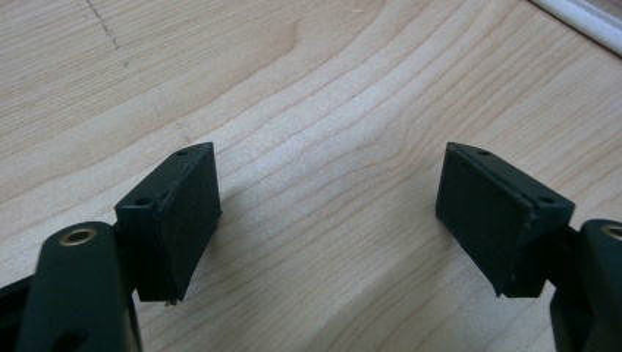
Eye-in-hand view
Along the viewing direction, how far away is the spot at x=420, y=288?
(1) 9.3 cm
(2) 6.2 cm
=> 1
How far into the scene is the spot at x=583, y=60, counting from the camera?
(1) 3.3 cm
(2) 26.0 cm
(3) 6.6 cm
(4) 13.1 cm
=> 4
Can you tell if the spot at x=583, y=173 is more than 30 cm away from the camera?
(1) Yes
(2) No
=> 2
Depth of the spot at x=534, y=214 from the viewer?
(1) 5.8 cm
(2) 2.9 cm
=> 1
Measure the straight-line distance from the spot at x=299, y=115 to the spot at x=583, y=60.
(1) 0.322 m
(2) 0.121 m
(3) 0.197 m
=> 2
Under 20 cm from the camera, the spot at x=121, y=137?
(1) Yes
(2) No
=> 1
